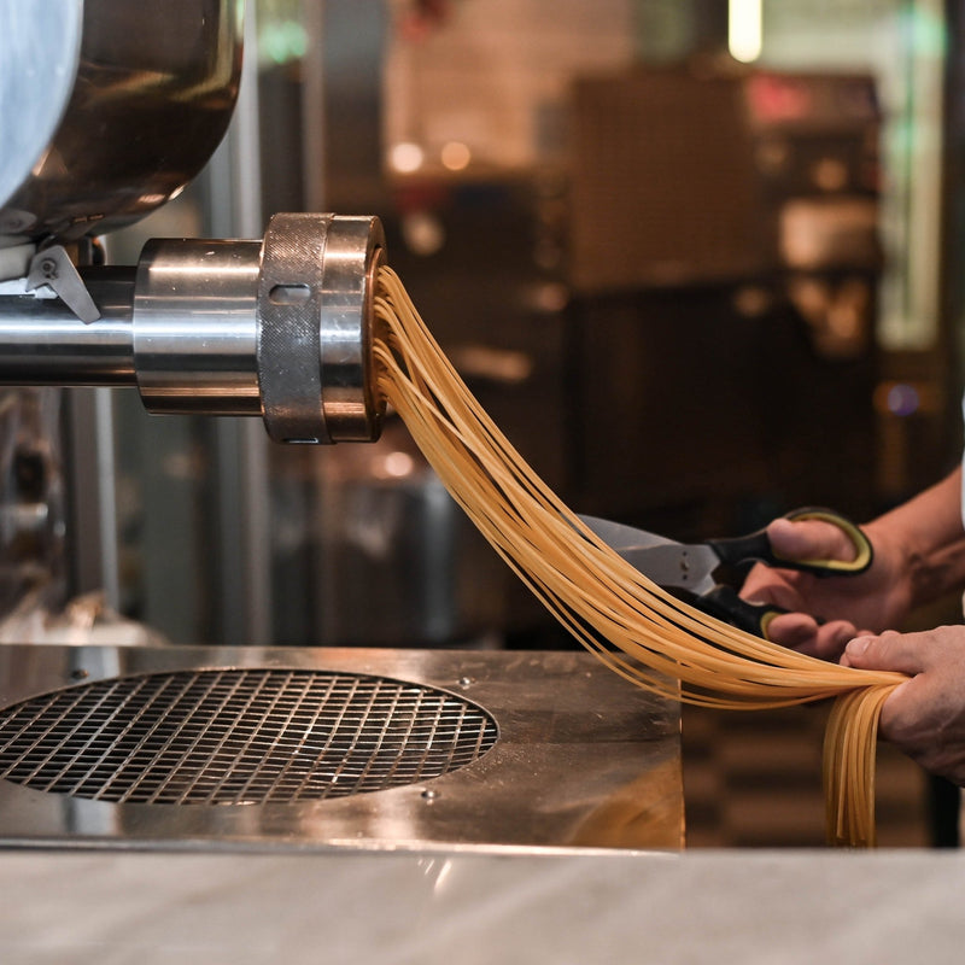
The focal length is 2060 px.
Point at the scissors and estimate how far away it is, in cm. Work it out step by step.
Position in the image: (727, 565)
Opposite edges: (583, 521), (870, 565)
Size in the image = √((870 − 583)² + (565 − 521)²) = 290 px
Physical size ≈ 19.9 cm
Depth = focal length × physical size / size in the image = 2060 × 19.9 / 290 = 141.4 cm
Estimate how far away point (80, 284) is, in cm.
119.9
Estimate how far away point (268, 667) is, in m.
1.38
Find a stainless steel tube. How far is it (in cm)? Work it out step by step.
Position in the image: (198, 327)
Opposite edges: (196, 240), (199, 413)
Size in the image = √((199 − 196)² + (413 − 240)²) = 173 px
Physical size ≈ 10.0 cm
Depth = focal length × physical size / size in the image = 2060 × 10.0 / 173 = 119.1 cm
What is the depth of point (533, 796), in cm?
113.1
